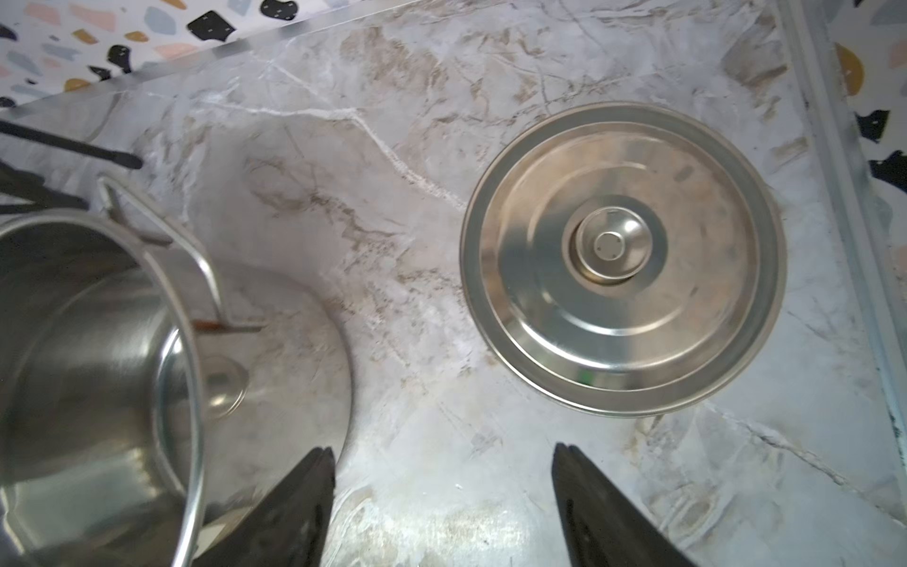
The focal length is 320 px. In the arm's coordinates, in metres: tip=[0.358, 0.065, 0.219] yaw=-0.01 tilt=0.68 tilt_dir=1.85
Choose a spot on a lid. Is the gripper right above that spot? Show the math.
Lid: pixel (621, 253)
Spot straight below the gripper: (497, 383)
Error right in the picture ≈ 0.109 m
Error up in the picture ≈ 0.106 m
Picture right, in the arm's axes = (cos(yaw), sin(yaw)) = (cos(-0.01), sin(-0.01)) = (1.000, -0.010)
Picture up, in the arm's axes = (-sin(yaw), cos(yaw)) = (0.010, 1.000)
Move = error right × picture right + error up × picture up = 0.109 × (1.000, -0.010) + 0.106 × (0.010, 1.000) = (0.110, 0.105) m
New position = tip + move = (0.358, 0.065) + (0.110, 0.105) = (0.468, 0.170) m
Distance to move = √(0.110² + 0.105²) = 0.152 m
Lined up (within 0.02 m)? 0.152 ≥ 0.02, so no
